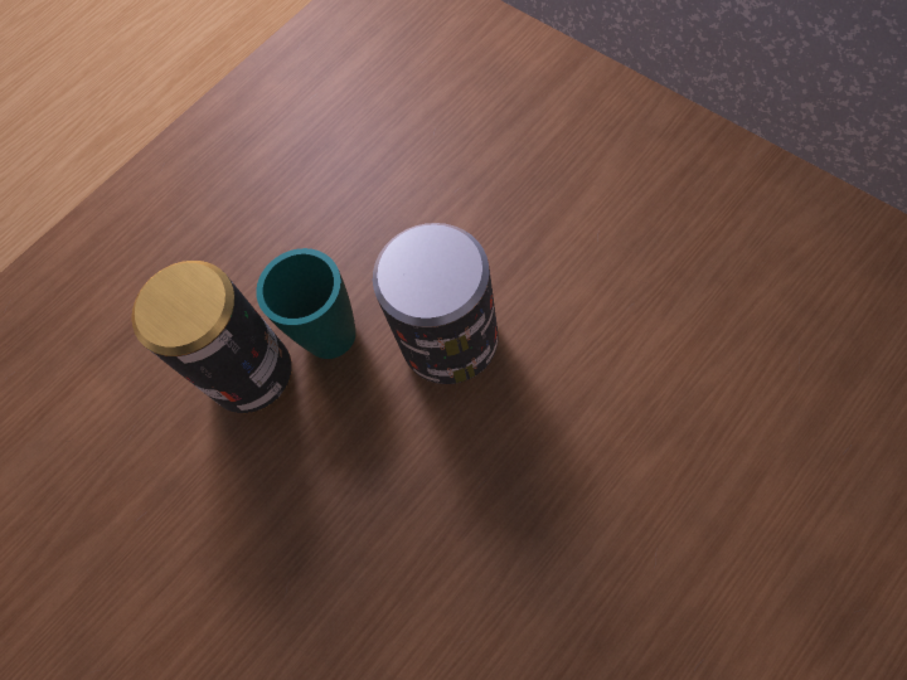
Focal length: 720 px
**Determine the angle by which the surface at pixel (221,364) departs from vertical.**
0 degrees

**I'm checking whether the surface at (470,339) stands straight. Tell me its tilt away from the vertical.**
0 degrees

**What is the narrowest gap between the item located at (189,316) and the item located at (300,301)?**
0.5cm

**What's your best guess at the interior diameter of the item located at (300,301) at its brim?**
4.9cm

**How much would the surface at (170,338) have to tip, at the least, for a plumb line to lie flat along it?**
90 degrees

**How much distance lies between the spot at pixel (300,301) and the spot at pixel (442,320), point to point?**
15.1cm

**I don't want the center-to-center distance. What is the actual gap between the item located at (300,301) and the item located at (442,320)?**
2.8cm

